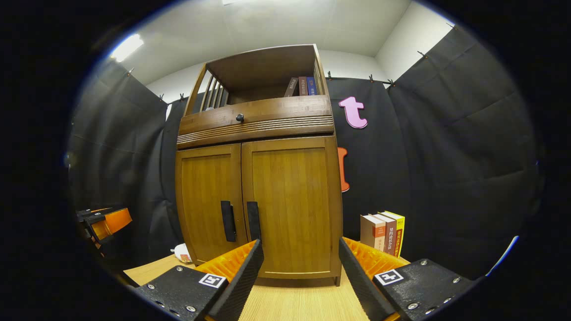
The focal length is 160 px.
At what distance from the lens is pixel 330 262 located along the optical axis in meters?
0.366

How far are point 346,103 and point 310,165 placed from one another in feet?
2.847

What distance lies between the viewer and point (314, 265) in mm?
373

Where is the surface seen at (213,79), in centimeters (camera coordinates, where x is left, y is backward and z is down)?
(47.2, -81.5, -58.6)

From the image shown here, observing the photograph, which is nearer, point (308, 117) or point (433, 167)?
point (308, 117)

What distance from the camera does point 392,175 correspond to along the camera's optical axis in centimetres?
87.2

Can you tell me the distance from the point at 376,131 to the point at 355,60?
1.605 m

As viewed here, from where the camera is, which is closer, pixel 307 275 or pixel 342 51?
pixel 307 275

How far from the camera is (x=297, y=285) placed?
1.365ft

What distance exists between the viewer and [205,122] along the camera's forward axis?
1.658ft

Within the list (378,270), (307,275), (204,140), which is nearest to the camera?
(378,270)

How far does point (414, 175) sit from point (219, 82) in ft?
4.737

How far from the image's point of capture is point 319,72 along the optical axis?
1.755ft

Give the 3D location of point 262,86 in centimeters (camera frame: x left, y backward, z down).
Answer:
(16.0, -93.5, -54.7)

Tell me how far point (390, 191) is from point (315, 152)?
0.779 meters

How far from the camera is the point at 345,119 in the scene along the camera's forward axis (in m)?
1.006

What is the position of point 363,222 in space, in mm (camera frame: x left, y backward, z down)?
(-313, -544, 287)

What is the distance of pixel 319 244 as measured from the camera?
1.245 ft

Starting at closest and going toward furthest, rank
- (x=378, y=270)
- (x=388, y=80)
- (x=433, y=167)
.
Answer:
1. (x=378, y=270)
2. (x=433, y=167)
3. (x=388, y=80)

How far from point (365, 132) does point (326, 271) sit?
0.957 m

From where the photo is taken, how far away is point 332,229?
1.243 feet

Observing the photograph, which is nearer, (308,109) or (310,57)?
(308,109)

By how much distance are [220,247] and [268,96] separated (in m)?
0.924
